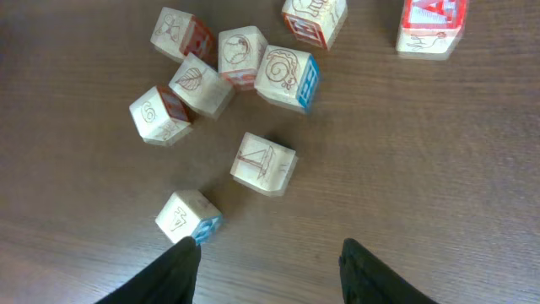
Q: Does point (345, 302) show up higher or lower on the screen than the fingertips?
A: In the picture, point (345, 302) appears lower than the fingertips.
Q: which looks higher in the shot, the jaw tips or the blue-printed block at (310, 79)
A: The blue-printed block at (310, 79) is higher in the shot.
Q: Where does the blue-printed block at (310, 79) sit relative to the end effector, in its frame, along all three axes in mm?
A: That's 28 mm right, 38 mm up and 119 mm forward.
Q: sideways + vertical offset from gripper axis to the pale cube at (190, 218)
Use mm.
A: To line the gripper up with the pale cube at (190, 218) in its own frame, it should move 55 mm left and 51 mm down.
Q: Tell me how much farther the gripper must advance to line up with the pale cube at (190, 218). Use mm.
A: Close to 83 mm.
